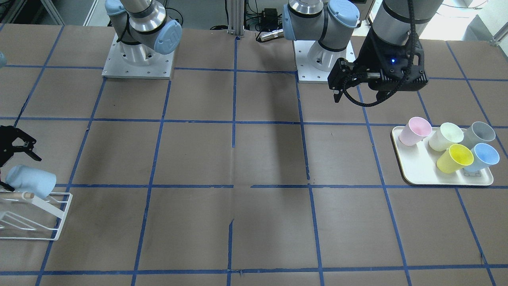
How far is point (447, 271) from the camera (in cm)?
75.9
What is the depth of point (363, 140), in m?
0.95
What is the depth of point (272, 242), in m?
0.77
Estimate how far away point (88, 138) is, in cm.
91.2
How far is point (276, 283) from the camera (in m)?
0.72
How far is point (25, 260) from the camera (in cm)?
72.0
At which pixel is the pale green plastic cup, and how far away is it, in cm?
(448, 134), 92.6 cm
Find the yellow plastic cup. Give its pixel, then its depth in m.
(458, 156), 0.886 m
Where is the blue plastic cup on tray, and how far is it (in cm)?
(484, 155), 88.9 cm
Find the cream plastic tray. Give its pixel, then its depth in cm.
(417, 162), 92.2 cm
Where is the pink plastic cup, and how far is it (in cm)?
(417, 128), 93.9 cm
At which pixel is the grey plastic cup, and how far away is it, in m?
(480, 132), 0.928 m
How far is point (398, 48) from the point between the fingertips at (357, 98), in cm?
17.2
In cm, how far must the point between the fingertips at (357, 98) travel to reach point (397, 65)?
17.3
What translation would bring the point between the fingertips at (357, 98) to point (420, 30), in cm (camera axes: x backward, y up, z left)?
18.3, 6.8, -2.4
